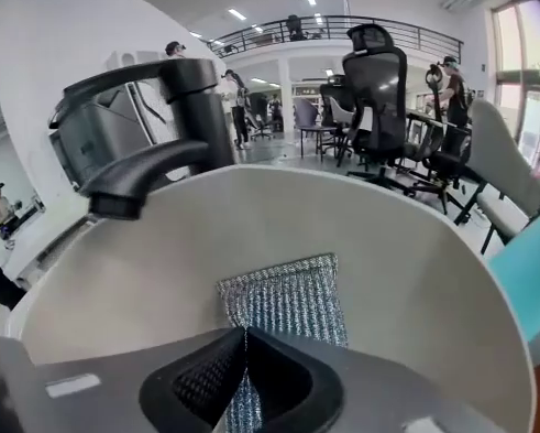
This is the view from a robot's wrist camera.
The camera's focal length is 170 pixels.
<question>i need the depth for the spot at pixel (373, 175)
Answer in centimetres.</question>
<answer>134.3 cm</answer>
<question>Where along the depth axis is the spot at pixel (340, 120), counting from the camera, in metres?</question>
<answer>1.782 m</answer>
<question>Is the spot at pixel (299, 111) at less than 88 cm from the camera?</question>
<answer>No</answer>
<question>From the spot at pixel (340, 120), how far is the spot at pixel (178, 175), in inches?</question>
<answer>70.6 in</answer>
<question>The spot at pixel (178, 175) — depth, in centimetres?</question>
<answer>120.2 cm</answer>
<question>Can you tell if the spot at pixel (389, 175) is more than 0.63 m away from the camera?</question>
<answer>Yes</answer>
